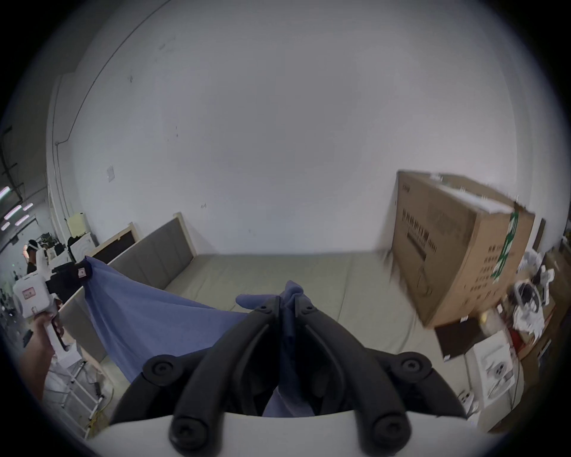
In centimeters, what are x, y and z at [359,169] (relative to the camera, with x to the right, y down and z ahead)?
(40.2, -32.4, 82.6)

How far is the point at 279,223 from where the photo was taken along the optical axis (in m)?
1.06

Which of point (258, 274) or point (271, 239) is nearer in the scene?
point (258, 274)

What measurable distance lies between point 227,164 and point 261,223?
43.4 centimetres

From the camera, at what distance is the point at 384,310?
1.962 ft

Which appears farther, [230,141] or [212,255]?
[212,255]

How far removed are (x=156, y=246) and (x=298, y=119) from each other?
1175 millimetres

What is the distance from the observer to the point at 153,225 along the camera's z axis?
1.30 meters

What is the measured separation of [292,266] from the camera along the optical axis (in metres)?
1.00

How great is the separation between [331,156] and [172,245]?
1.22 metres

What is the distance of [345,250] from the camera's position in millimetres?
1058

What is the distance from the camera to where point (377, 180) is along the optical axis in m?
0.83

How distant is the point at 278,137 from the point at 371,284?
911 mm

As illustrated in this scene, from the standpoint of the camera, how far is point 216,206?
1101mm

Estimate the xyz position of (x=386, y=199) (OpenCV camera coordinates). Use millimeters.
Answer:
(588, -171, 863)

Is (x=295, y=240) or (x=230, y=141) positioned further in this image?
(x=295, y=240)

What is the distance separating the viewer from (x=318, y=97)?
27.30 inches

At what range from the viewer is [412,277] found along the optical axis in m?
0.65

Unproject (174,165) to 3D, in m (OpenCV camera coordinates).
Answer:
(-0.817, -0.465, 1.016)

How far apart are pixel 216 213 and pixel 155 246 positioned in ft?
1.62

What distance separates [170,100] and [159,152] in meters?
0.41
